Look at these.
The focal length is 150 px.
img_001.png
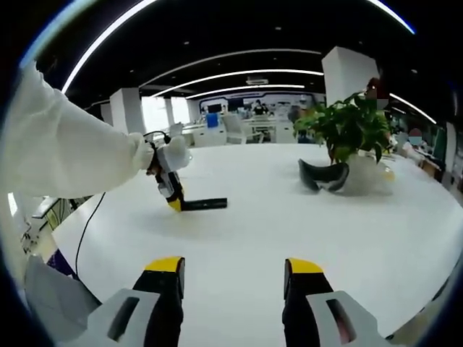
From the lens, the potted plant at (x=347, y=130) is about 13 in away.
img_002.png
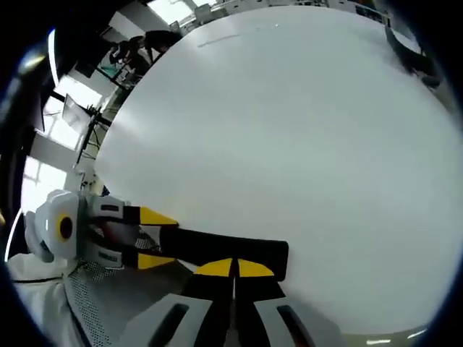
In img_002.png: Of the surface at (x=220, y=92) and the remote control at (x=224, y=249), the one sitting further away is the surface at (x=220, y=92).
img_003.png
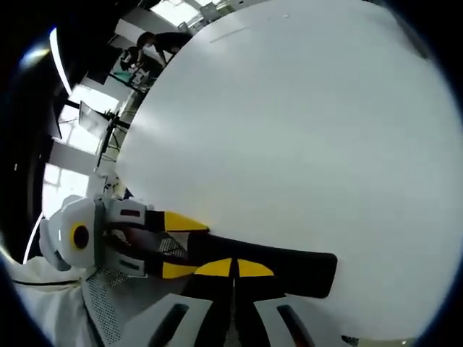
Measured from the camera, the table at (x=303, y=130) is 5 in away.
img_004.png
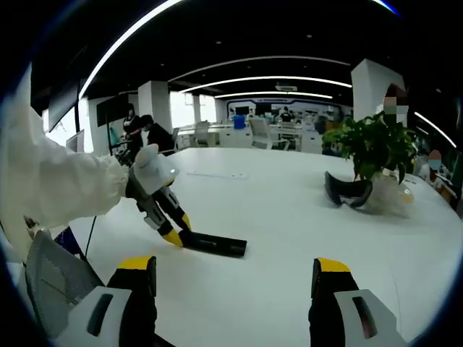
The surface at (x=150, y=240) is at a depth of 12 in.
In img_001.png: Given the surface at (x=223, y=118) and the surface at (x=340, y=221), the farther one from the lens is the surface at (x=223, y=118).
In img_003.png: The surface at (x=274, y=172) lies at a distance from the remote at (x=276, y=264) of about 3 in.
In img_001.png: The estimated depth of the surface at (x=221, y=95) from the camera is 184 in.
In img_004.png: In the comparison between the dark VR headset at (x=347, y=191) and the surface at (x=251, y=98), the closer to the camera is the dark VR headset at (x=347, y=191).
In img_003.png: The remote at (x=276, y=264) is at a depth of 4 in.
